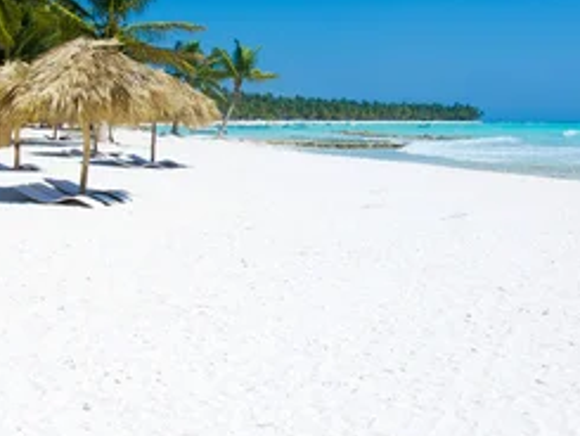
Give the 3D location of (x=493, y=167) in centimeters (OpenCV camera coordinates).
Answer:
(621, -163, 2459)

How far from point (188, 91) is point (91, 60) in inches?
222

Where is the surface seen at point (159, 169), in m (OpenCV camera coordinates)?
(-2.83, -1.06, 16.71)

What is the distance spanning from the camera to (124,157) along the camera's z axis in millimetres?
18109

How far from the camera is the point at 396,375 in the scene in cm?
428

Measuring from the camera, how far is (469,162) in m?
27.5

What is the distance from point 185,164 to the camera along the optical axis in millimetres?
18196

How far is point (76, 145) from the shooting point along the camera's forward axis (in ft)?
76.8

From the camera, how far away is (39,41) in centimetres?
2764

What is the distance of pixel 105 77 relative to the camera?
33.7 ft

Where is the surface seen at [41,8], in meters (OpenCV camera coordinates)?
(-7.17, -6.02, 21.62)

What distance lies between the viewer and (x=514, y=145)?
147 feet

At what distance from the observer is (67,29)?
2198cm
